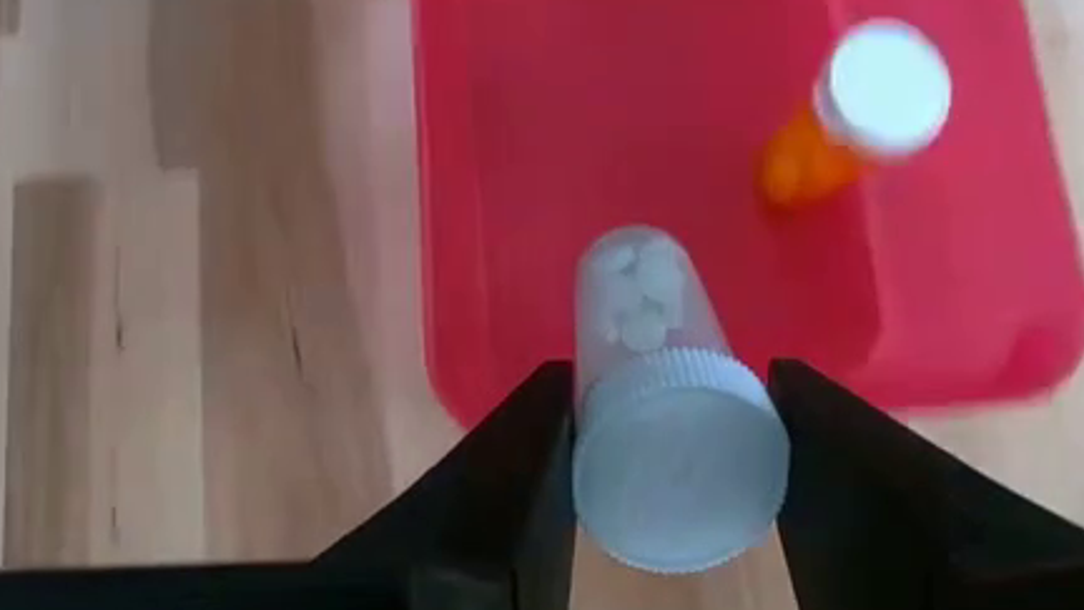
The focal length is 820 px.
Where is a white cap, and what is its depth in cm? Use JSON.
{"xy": [678, 483], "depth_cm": 8.9}
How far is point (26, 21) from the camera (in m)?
0.209
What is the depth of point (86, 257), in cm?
19.9
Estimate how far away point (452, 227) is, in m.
0.210
